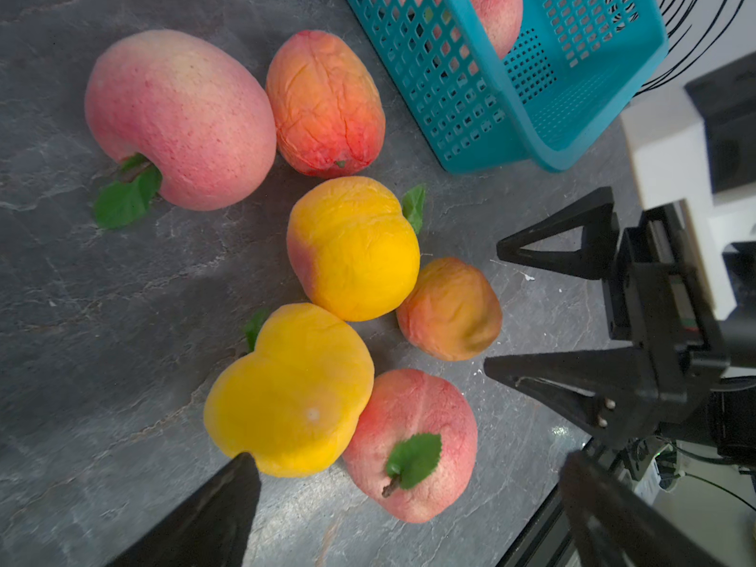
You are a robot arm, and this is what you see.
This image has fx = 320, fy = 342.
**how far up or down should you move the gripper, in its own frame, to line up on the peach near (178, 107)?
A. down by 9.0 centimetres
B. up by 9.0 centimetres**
B

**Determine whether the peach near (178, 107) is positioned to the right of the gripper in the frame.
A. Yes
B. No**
B

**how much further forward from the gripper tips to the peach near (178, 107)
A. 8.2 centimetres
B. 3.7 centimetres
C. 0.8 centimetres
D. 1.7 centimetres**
A

